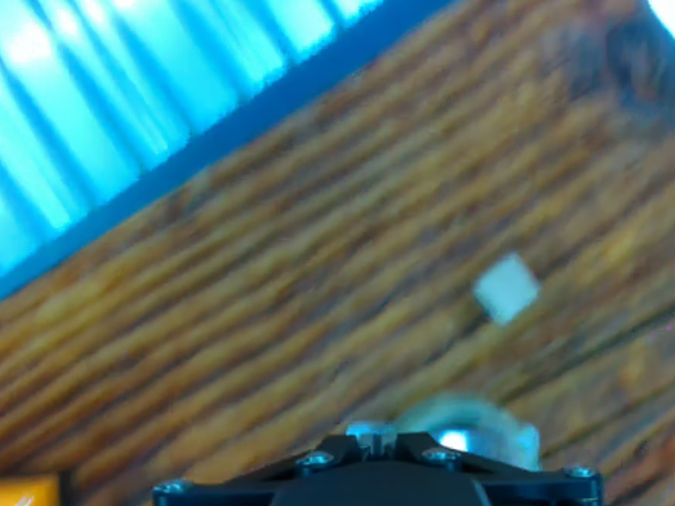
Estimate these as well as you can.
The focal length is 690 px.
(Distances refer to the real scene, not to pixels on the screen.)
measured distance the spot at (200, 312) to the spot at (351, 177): 13.4 centimeters.
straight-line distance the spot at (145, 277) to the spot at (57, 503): 14.8 centimeters.
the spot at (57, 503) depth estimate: 43.6 centimeters.
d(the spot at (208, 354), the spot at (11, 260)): 14.1 centimeters.
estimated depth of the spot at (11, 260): 46.9 centimeters.
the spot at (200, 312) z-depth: 46.5 centimeters.
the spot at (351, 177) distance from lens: 46.6 centimeters.
